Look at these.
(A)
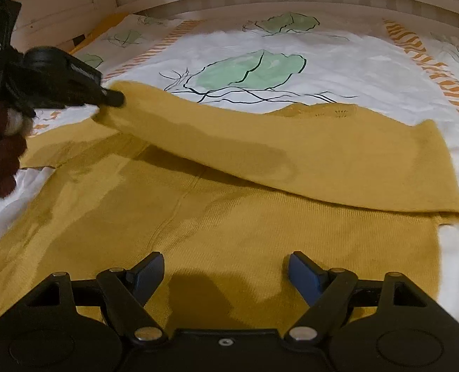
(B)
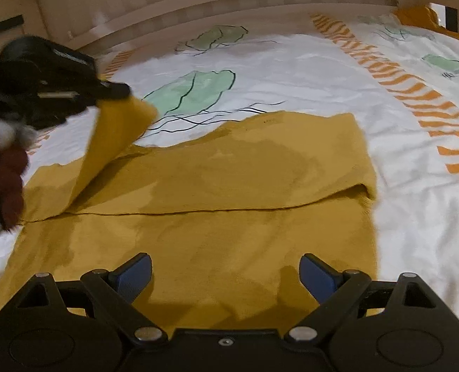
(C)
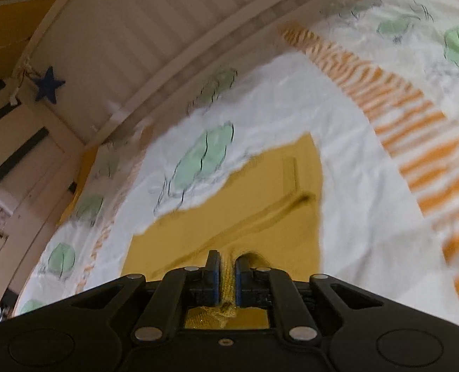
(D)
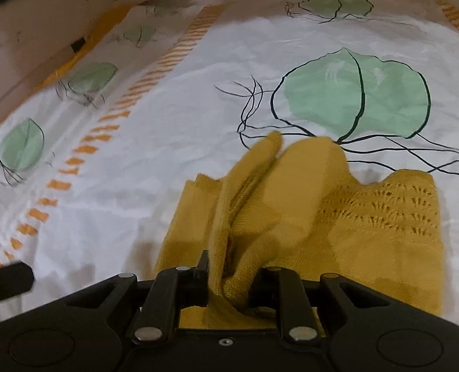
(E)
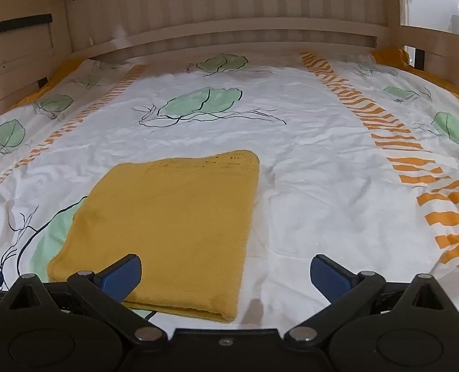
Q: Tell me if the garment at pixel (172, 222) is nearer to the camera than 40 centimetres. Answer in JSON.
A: {"estimate": true}
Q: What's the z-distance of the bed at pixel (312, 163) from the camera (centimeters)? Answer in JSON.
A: {"estimate_cm": 34.9}
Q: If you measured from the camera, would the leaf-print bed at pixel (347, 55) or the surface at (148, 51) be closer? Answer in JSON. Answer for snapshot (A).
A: {"estimate": "leaf-print bed at pixel (347, 55)"}
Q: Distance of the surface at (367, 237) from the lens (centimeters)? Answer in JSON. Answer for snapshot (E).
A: {"estimate_cm": 22.5}
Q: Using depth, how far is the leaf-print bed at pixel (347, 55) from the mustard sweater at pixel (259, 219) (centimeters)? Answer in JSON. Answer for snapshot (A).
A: {"estimate_cm": 47.6}
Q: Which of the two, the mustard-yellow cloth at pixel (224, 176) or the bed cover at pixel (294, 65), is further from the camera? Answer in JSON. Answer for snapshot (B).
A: {"estimate": "bed cover"}
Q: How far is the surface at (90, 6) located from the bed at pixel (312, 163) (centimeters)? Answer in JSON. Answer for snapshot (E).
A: {"estimate_cm": 153.2}
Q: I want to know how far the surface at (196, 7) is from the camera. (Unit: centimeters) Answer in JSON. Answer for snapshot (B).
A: {"estimate_cm": 94.6}
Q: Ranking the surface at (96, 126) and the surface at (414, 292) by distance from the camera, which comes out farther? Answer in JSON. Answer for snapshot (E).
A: {"estimate": "surface at (96, 126)"}
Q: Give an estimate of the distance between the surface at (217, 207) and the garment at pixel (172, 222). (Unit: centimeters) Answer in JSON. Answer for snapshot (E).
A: {"estimate_cm": 4.5}
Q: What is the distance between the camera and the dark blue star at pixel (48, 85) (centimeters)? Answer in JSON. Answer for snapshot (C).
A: {"estimate_cm": 118.4}
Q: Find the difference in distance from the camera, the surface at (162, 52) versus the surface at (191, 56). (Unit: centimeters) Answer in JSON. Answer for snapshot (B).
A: {"estimate_cm": 11.2}
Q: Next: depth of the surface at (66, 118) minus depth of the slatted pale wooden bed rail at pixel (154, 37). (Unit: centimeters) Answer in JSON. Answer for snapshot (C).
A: {"estimate_cm": 25.7}
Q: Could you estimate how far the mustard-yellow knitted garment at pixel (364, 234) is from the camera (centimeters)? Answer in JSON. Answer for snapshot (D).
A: {"estimate_cm": 13.6}
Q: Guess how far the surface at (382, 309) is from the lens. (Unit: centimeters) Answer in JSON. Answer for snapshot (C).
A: {"estimate_cm": 6.0}
